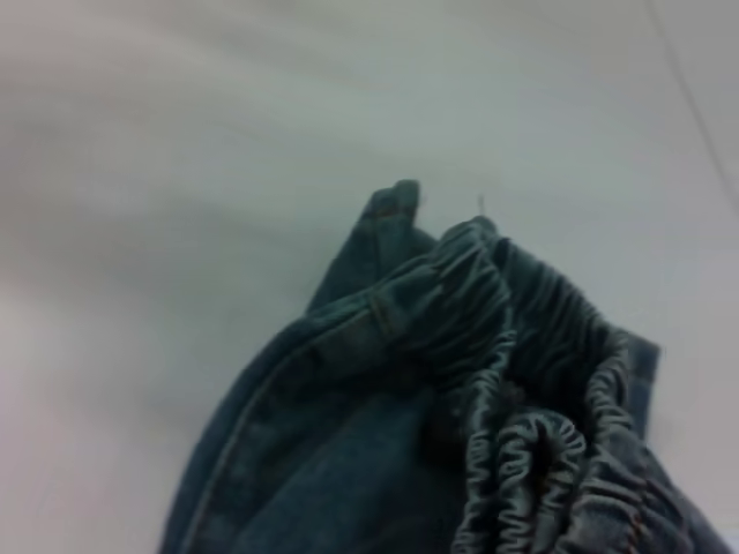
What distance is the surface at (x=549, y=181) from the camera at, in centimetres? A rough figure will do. 38
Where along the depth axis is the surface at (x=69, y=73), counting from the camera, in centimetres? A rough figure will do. 30
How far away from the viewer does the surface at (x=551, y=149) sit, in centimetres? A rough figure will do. 40
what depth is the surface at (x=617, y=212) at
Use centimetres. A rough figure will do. 39
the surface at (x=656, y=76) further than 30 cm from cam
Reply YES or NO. YES
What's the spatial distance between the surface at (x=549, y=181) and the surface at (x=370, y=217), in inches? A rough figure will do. 5
